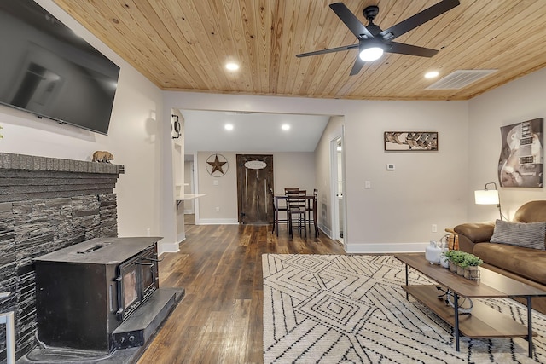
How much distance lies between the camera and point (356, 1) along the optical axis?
179 cm

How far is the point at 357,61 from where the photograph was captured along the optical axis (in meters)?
2.15

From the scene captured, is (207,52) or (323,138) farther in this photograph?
(323,138)

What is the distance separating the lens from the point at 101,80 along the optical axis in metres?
2.12

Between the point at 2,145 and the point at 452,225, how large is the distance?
5290 mm

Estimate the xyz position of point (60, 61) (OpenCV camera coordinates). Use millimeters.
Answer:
(-1504, -850, 1700)

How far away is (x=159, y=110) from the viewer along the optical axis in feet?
11.8

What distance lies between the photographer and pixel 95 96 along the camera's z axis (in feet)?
6.82

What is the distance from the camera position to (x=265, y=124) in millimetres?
5719

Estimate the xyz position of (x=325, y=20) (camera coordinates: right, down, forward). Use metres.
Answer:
(0.43, -1.34, 1.99)

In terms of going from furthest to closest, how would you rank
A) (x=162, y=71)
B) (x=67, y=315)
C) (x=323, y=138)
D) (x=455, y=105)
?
(x=323, y=138)
(x=455, y=105)
(x=162, y=71)
(x=67, y=315)

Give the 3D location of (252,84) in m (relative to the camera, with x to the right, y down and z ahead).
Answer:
(-0.29, -1.39, 3.43)

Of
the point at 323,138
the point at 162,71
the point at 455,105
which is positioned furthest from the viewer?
the point at 323,138

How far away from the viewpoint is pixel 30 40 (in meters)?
1.48

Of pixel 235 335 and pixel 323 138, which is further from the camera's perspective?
pixel 323 138

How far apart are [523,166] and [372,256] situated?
219cm

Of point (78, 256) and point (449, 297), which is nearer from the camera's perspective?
point (78, 256)

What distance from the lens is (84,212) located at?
77.4 inches

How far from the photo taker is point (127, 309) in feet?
5.64

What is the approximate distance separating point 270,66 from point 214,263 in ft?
8.87

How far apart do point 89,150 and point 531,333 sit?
3.64 metres

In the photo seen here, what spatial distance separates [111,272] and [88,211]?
76 centimetres

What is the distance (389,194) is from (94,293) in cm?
390
